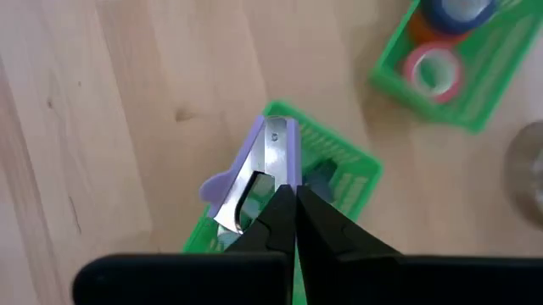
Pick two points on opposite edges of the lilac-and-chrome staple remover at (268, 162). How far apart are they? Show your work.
Real size ≈ 5.5 cm
Opposite edges: (219, 224), (298, 127)
Apparent size = √((298 − 219)² + (224 − 127)²) = 125 px
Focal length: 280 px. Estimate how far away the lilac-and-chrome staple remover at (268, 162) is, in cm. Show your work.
Distance from the camera = focal length × real size / apparent size = 280 × 5.5 / 125 = 12.3 cm
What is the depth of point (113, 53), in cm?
26.6
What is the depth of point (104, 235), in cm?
26.3
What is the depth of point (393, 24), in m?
0.296
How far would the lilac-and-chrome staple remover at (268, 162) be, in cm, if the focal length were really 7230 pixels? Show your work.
Distance from the camera = focal length × real size / apparent size = 7230 × 5.5 / 125 = 318.1 cm
